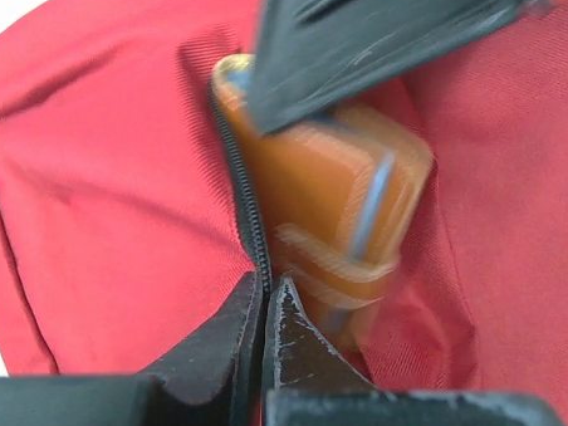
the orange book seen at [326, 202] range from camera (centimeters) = 14.8
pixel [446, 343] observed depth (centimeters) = 19.2
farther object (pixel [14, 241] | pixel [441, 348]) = pixel [14, 241]
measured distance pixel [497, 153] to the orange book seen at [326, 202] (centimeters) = 7.8
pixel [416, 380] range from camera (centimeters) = 19.0
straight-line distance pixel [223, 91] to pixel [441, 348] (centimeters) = 12.8
